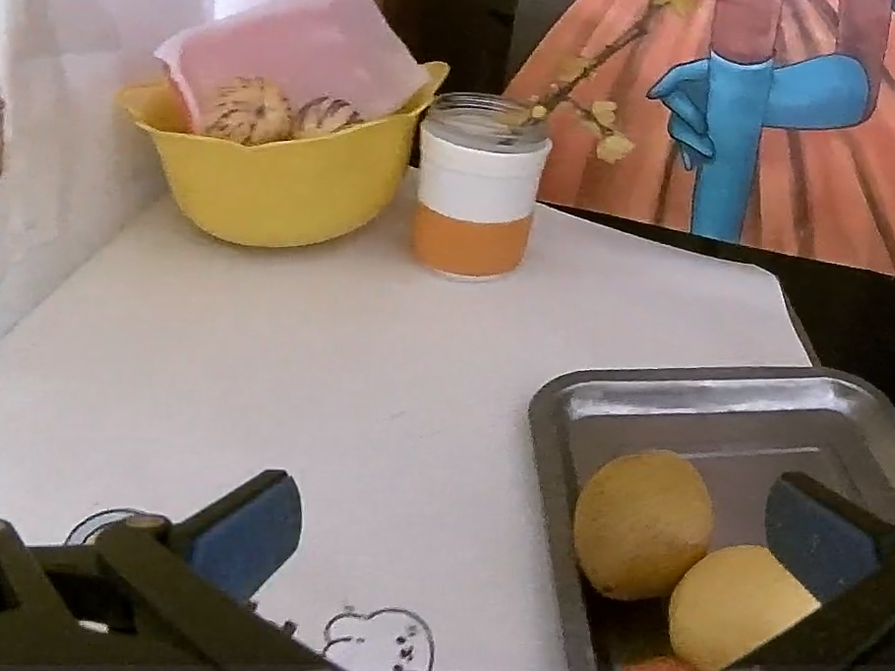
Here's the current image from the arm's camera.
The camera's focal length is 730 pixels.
(1) To pick up the orange-and-white jar located at column 480, row 161, how wide is it across?
Solution: around 75 mm
(2) Can u tell how long the orange-and-white jar located at column 480, row 161 is
Solution: around 120 mm
(3) The metal tray located at column 748, row 428 — depth?
Solution: around 374 mm
